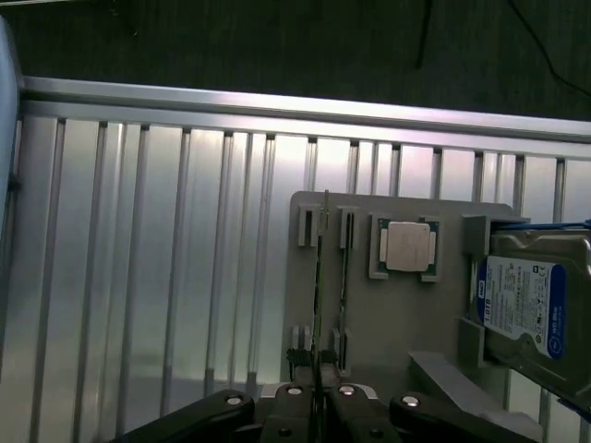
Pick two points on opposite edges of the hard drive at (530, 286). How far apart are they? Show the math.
True size: about 10.1 cm
Endpoints: (530, 229), (530, 378)
Size in pixels = 378 - 229 = 149 px
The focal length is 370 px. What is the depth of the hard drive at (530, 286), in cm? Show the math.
Depth = focal length * true size / size in pixels = 370 * 10.1 / 149 = 25.1 cm
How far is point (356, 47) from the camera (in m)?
1.203
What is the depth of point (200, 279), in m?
0.339
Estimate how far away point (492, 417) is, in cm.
20.3
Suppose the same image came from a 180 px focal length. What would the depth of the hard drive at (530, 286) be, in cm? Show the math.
Depth = focal length * true size / size in pixels = 180 * 10.1 / 149 = 12.2 cm
